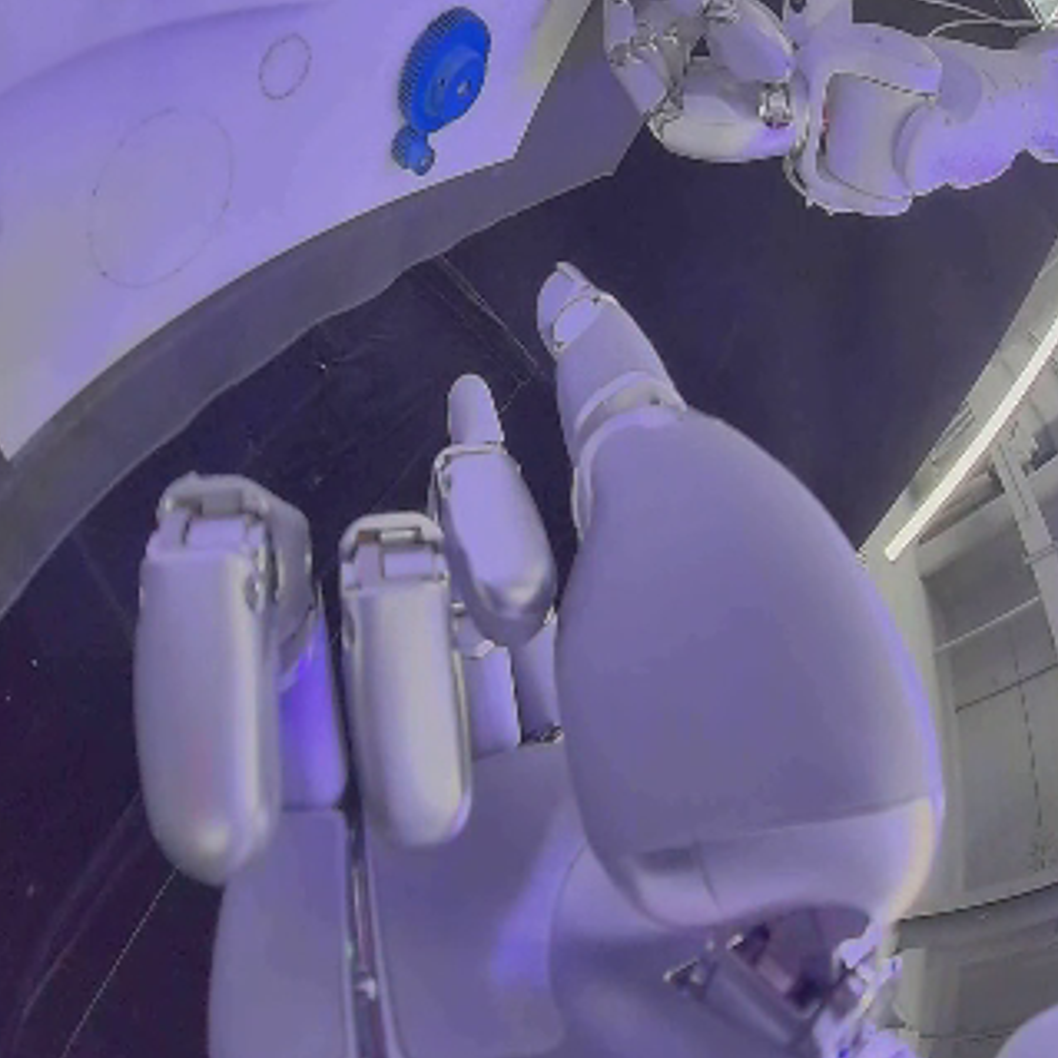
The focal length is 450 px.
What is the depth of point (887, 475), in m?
1.13
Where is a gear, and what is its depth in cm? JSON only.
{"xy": [446, 61], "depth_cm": 18.5}
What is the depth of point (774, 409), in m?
1.07
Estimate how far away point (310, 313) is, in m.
0.26
